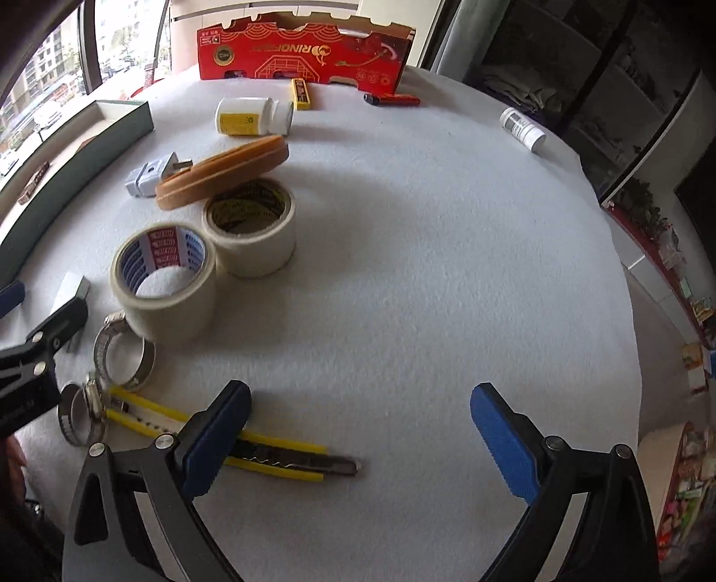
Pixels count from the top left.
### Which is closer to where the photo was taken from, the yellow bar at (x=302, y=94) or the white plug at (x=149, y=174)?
The white plug.

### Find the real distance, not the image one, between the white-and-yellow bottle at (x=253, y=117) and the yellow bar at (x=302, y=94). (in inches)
Approx. 4.0 in.

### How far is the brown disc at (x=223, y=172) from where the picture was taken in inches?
Approx. 4.0 in.

